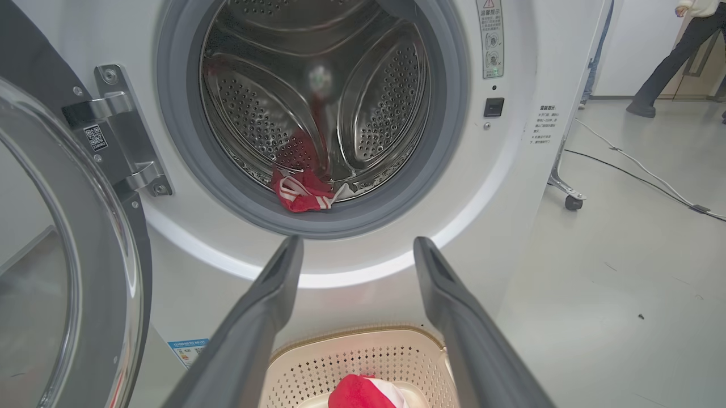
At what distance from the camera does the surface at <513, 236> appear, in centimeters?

40.9 cm

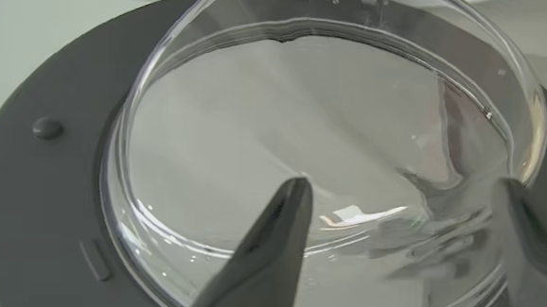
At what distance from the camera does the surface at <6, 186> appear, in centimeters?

29.4 cm

